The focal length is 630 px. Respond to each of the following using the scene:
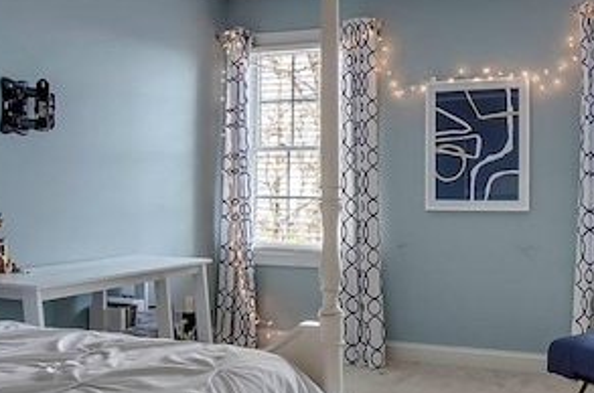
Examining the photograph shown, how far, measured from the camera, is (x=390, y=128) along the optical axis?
13.4 ft

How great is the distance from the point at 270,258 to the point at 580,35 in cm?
251

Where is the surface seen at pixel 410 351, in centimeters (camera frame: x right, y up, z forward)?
(74, -100, 402)

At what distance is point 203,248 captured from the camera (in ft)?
15.2

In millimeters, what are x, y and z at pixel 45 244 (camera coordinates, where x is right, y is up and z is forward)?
(-1207, -234, 3460)

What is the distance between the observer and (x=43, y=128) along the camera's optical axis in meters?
3.36

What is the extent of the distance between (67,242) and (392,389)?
6.17 ft

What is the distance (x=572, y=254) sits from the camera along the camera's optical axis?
3.50 meters

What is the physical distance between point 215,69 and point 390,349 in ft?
7.50

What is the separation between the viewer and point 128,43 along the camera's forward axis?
3934 mm

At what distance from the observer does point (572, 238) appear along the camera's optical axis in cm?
350

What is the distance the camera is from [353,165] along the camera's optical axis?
160 inches

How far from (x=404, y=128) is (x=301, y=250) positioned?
3.63 feet

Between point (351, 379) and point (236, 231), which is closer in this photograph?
point (351, 379)

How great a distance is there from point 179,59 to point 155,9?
352 mm

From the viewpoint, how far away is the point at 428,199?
12.9ft

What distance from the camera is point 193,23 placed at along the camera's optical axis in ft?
14.6

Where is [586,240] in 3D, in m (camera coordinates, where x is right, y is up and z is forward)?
(1.65, -0.25, 3.36)

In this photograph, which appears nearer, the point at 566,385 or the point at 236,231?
the point at 566,385

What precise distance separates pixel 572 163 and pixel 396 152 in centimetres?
113

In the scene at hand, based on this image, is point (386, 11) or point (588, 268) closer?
point (588, 268)
